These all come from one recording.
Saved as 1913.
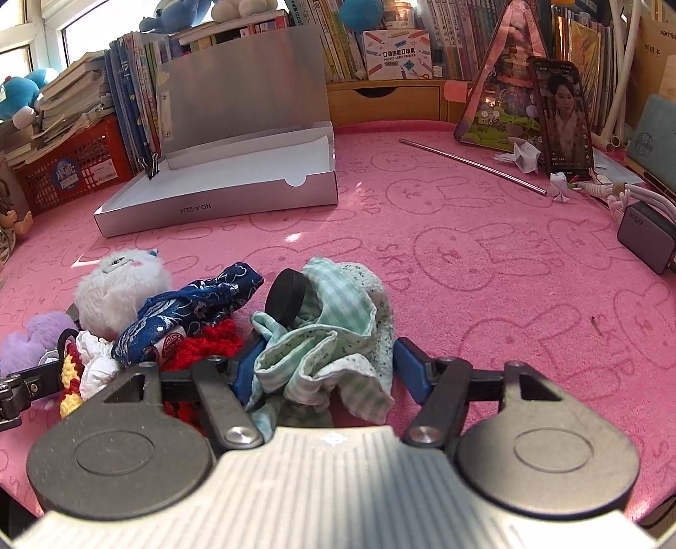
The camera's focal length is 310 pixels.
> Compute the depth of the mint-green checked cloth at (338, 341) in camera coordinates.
About 11.5 cm
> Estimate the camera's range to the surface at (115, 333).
About 16.9 cm
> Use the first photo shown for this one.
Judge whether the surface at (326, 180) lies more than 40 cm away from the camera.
No
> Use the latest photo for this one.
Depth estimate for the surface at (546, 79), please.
About 27.8 cm
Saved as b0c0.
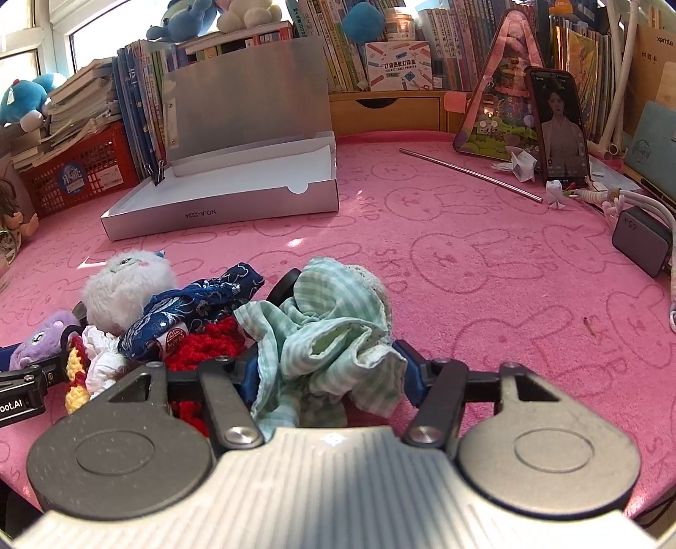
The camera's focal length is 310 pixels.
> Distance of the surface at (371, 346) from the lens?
About 11.4 cm
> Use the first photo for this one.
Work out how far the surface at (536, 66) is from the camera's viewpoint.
About 27.6 cm
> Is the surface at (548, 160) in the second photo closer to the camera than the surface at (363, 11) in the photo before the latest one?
Yes
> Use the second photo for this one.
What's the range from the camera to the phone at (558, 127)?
About 30.3 cm
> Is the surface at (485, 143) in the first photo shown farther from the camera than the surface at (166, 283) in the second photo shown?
Yes
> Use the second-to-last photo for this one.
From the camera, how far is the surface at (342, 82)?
About 49.3 cm
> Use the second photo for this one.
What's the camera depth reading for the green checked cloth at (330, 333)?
About 11.5 cm
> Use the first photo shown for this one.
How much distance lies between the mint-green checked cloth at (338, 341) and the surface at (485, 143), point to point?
About 42.8 cm
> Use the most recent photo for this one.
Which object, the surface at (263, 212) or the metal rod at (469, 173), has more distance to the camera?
The metal rod at (469, 173)
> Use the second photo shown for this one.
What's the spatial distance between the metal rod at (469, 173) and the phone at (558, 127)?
About 14.6 cm
